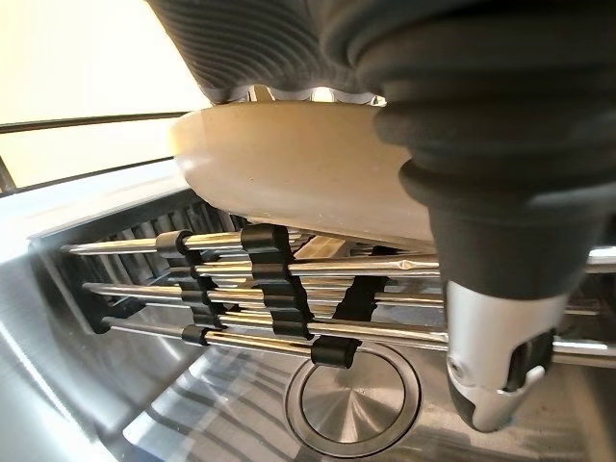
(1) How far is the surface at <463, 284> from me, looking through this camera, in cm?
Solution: 6.8 cm or so.
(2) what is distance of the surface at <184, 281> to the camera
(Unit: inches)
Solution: Its depth is about 6.6 in.
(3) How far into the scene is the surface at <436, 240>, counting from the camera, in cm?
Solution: I'd estimate 7.0 cm.
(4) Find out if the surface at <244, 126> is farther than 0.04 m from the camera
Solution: Yes.
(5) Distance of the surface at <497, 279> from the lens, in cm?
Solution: About 6.2 cm from the camera.
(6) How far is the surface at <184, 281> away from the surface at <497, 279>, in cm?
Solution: Around 15.3 cm.
